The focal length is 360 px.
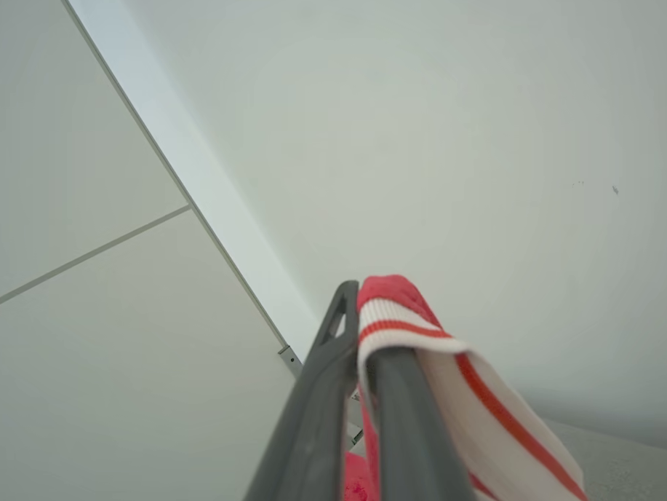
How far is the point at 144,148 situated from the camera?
35.68 inches

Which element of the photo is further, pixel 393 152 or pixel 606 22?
pixel 393 152

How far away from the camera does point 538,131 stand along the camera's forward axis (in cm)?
37.8

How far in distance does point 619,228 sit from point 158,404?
1033mm

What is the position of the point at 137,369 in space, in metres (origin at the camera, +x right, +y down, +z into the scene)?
(-0.478, 0.292, 0.900)

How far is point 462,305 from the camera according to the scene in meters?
0.592

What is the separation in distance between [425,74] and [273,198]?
1.699ft

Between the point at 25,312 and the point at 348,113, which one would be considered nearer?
the point at 348,113

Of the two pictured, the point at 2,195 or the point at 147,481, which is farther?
the point at 147,481

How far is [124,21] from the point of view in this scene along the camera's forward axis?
812 mm

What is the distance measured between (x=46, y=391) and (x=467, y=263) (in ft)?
3.010

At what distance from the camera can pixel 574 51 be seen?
317 mm

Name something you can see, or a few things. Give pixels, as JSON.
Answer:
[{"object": "garment", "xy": [411, 333]}]

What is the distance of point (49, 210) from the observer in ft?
2.563

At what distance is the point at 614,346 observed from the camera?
0.411 meters

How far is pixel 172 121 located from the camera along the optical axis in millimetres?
877

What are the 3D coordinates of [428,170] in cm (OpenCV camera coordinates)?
(13.9, -11.8, 52.1)

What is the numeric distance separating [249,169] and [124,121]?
0.296 m
